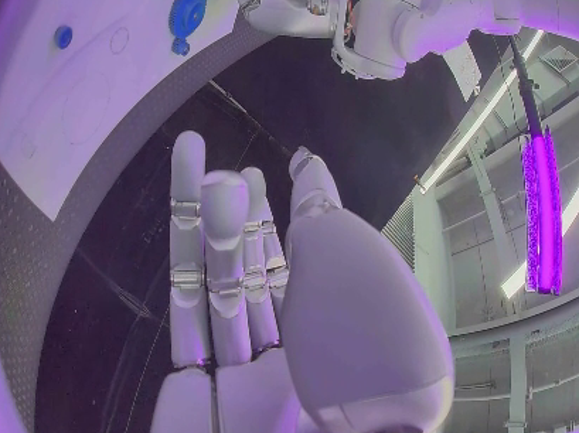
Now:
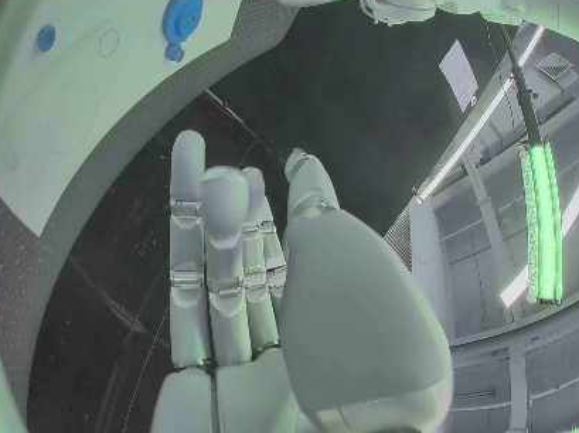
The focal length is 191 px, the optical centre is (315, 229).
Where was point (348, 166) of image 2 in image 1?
[351, 154]
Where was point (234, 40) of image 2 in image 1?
[236, 32]
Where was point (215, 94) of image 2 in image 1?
[218, 84]
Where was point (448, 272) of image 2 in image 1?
[450, 262]
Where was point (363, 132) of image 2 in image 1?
[365, 120]
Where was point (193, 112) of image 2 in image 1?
[197, 103]
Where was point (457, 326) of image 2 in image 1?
[459, 316]
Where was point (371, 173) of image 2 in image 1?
[374, 161]
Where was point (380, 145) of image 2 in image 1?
[382, 133]
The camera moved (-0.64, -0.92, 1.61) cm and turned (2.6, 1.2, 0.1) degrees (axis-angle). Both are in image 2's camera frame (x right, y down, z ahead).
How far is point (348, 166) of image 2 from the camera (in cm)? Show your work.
Match in image 1: (351, 154)
Lens distortion: too large to triangulate
Depth ≈ 108.7 cm
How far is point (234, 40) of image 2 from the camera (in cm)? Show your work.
Match in image 1: (236, 32)
Lens distortion: too large to triangulate
Depth ≈ 31.3 cm
